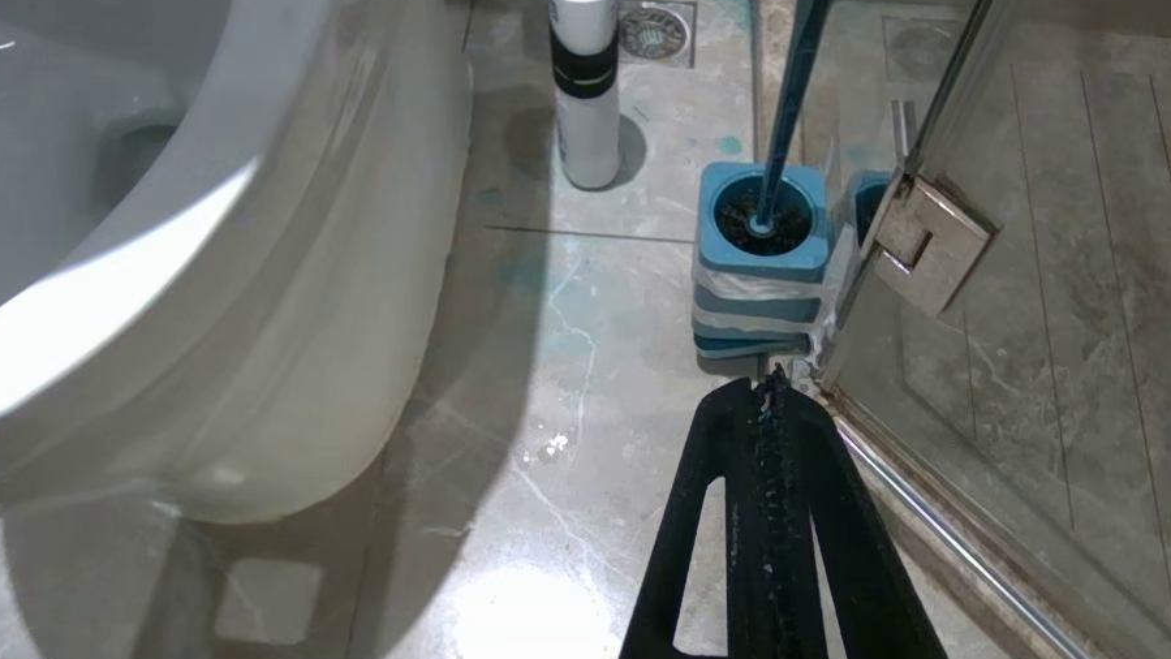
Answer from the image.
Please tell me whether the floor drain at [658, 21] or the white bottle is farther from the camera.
the floor drain

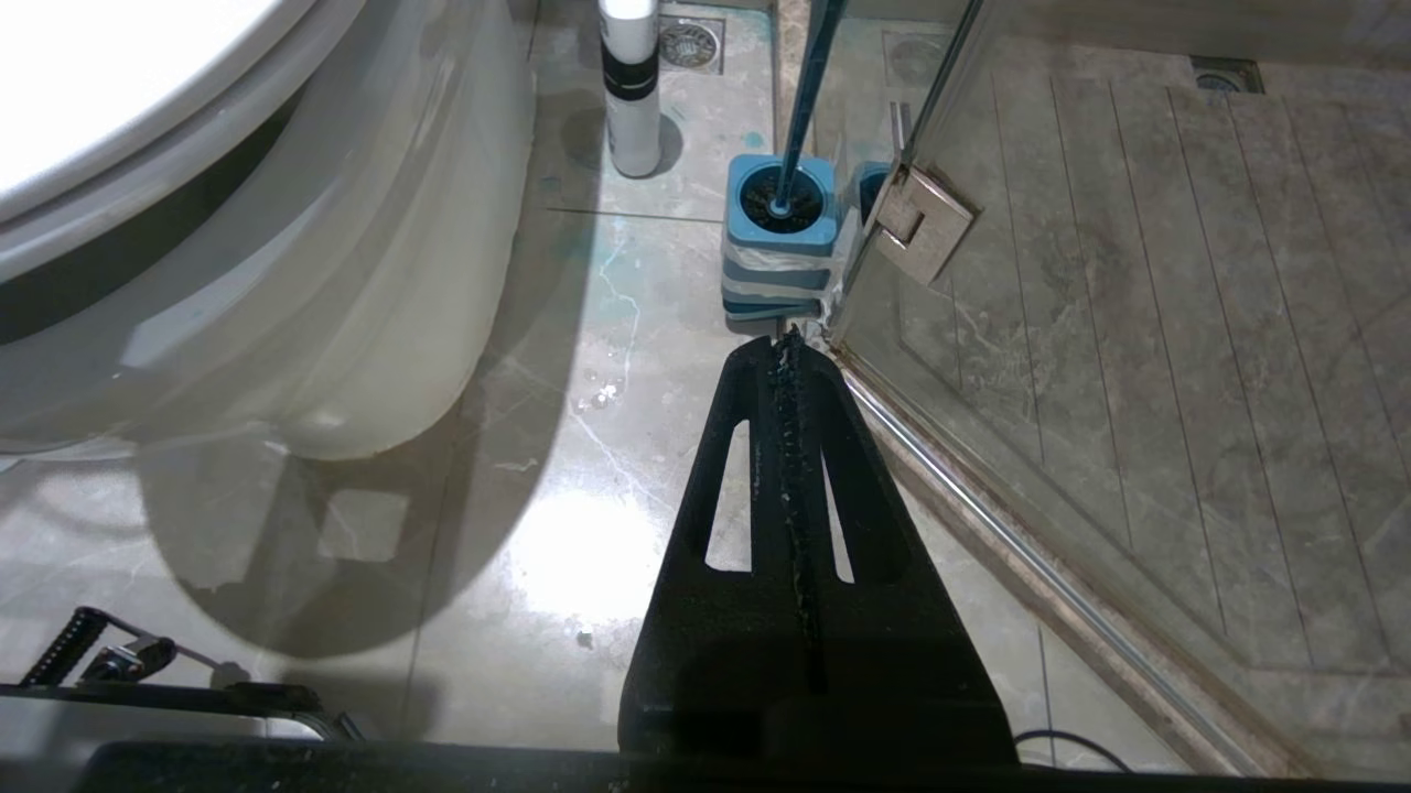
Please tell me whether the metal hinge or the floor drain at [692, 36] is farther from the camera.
the floor drain

